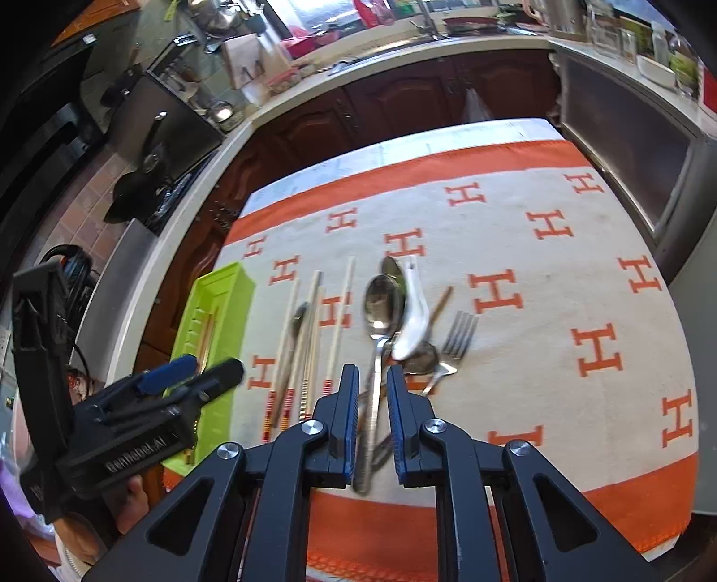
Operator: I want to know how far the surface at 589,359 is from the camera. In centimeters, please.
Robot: I'd say 18.8 cm.
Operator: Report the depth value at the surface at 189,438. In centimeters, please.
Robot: Looks like 10.8 cm.
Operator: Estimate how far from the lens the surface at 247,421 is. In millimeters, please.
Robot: 293 mm from the camera.
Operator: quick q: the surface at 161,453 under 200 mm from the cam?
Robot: yes
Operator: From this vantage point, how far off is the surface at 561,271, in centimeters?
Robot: The camera is 23.6 cm from the surface at 561,271.
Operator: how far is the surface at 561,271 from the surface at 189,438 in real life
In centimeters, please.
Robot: It comes to 33.7 cm.
